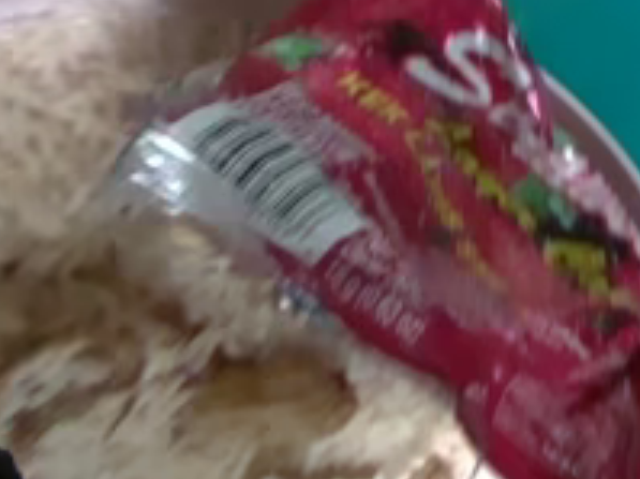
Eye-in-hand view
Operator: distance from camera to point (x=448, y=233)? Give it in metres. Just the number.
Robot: 0.136
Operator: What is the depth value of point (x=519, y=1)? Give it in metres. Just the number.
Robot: 0.173
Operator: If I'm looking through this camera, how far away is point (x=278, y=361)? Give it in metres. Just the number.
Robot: 0.171
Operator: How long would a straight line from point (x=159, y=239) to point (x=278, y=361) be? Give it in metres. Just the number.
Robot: 0.026
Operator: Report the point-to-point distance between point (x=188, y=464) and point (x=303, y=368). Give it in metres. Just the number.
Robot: 0.022
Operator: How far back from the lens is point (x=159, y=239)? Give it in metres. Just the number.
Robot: 0.166
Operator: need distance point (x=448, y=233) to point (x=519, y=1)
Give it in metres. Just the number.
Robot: 0.057
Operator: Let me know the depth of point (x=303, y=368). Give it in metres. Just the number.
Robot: 0.172
